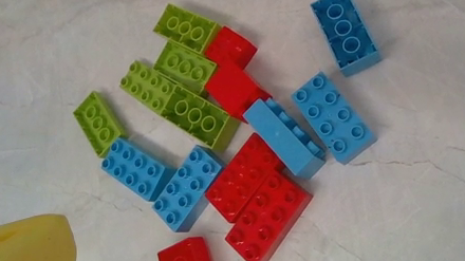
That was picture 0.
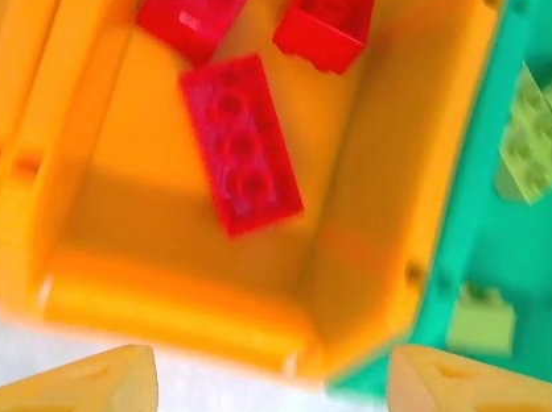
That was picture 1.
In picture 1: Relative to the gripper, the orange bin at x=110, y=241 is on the left.
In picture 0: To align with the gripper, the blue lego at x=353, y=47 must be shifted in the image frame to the left.
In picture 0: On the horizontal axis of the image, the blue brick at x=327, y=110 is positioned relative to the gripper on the right.
